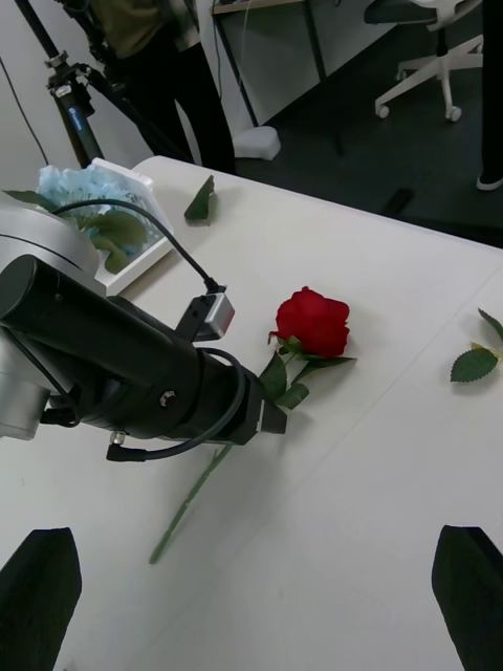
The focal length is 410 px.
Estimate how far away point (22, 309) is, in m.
0.196
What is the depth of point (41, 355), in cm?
23.0
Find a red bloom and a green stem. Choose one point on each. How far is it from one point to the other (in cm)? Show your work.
Red bloom: pixel (319, 325), depth ≈ 40.6 cm
Green stem: pixel (217, 459), depth ≈ 41.4 cm
Gap across the image ≈ 16.8 cm
Depth gap = 41.4 − 40.6 = 0.8 cm
Distance = √(gap across the image² + depth gap²) = √(16.8² + 0.8²) = 16.8 cm
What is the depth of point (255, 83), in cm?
247.7
